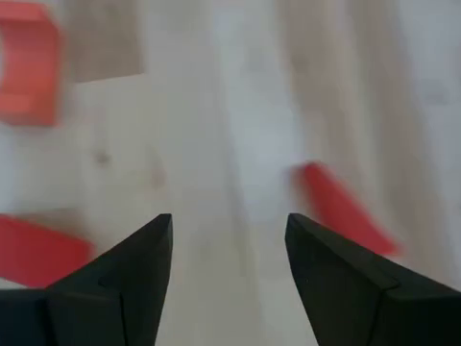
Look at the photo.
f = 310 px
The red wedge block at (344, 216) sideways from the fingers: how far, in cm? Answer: Right by 6.7 cm.
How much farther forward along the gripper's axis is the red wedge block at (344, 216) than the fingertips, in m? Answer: 0.055 m.
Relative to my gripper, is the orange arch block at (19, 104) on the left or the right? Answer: Left.
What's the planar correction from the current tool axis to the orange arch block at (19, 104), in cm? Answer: Left by 10.3 cm, up by 3.5 cm.
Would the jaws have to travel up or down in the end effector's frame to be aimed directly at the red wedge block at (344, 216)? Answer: Down.
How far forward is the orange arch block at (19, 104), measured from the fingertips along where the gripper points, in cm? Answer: 6.3 cm.
